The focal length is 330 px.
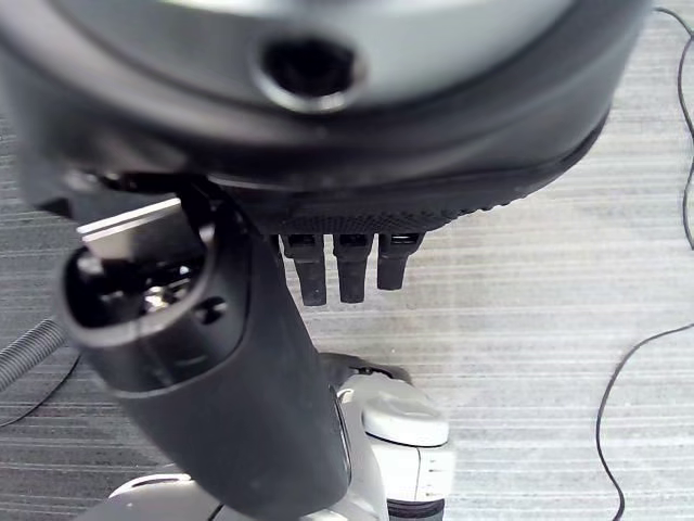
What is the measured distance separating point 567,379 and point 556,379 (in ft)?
0.058

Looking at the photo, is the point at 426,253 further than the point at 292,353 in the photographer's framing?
Yes

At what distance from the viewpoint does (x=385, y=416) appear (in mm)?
309

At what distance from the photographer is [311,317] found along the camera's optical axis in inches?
25.74

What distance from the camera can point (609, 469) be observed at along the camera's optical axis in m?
0.562

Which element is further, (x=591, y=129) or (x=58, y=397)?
(x=58, y=397)

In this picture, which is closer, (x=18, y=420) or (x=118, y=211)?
(x=118, y=211)

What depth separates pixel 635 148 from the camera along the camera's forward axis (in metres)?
0.571

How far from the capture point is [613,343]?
567mm

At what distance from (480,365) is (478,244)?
221mm

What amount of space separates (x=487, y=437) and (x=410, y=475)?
384 mm

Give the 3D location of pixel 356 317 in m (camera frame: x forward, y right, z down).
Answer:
(0.638, 0.020, 0.090)

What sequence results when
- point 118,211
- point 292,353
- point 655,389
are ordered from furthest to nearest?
point 655,389 → point 292,353 → point 118,211

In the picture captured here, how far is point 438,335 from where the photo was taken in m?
0.611

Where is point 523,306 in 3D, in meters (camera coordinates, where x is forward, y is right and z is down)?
(0.590, 0.320, 0.063)

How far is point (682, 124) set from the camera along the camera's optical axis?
56.0cm

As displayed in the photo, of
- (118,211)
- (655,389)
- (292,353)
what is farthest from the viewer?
(655,389)

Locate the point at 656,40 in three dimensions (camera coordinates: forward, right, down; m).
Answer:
(0.569, 0.555, -0.412)

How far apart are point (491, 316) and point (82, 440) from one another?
2.715 ft

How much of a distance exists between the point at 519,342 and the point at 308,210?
2.053ft

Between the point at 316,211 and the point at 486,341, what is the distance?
60.5 cm

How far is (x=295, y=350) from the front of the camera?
0.075 m

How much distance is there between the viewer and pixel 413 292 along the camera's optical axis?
24.44 inches
